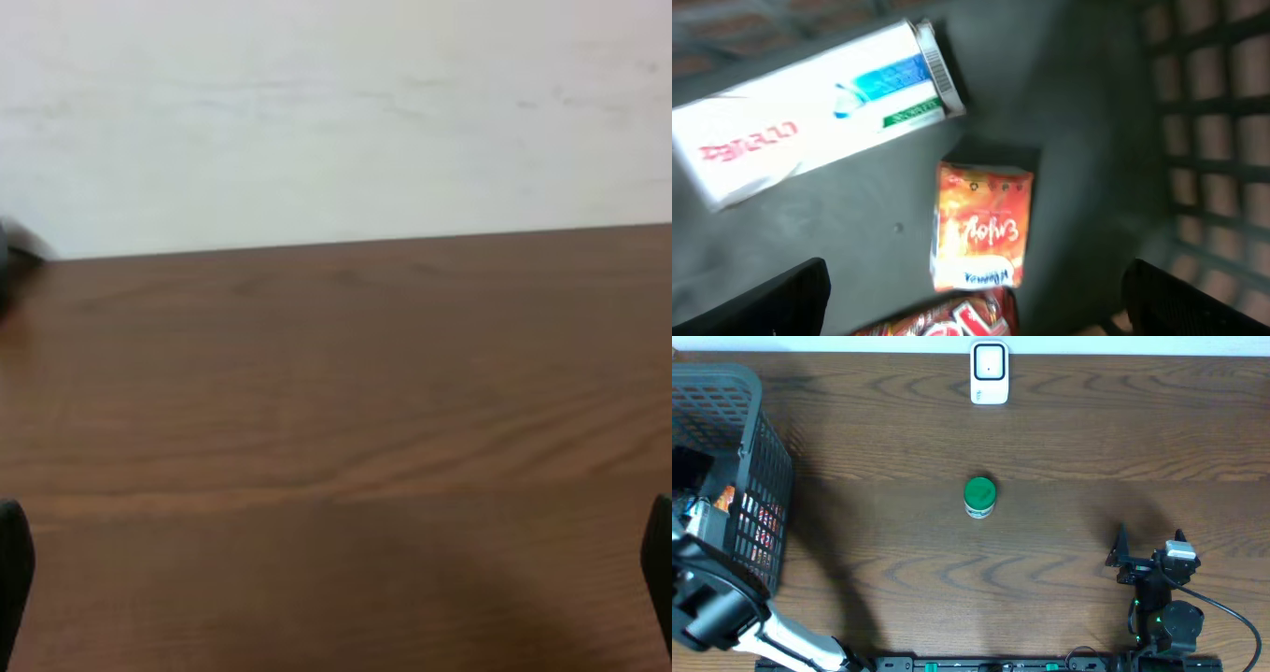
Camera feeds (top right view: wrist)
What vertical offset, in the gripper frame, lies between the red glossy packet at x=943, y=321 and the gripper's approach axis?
Down by 4.0 inches
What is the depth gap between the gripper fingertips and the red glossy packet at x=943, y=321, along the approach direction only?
2.4 inches
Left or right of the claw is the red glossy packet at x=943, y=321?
Left
